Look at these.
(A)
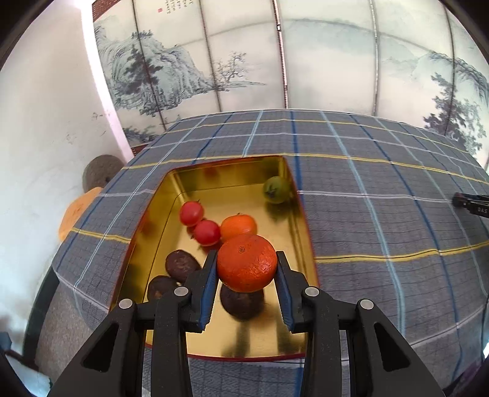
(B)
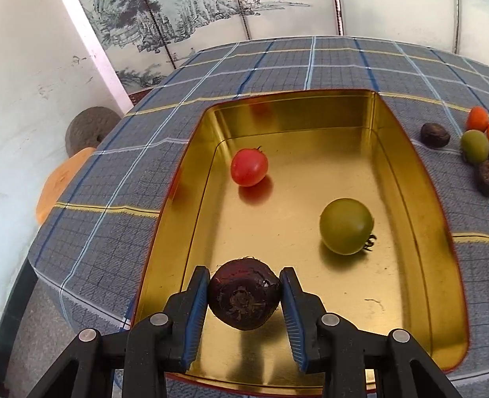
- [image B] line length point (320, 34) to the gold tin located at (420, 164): 0.94 metres
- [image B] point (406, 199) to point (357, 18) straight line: 0.88 metres
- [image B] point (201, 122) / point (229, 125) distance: 0.04 metres
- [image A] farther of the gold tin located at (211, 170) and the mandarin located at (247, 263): the gold tin
